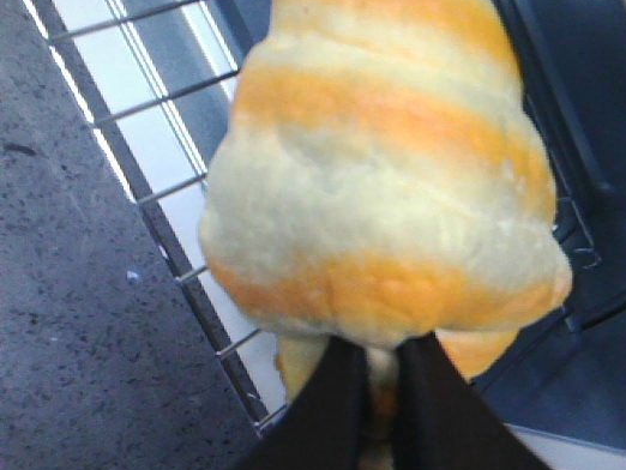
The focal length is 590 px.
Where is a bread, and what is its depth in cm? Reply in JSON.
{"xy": [379, 214], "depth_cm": 10.1}
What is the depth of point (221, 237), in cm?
11.3
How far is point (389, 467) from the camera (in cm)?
9.9
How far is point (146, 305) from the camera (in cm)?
22.5
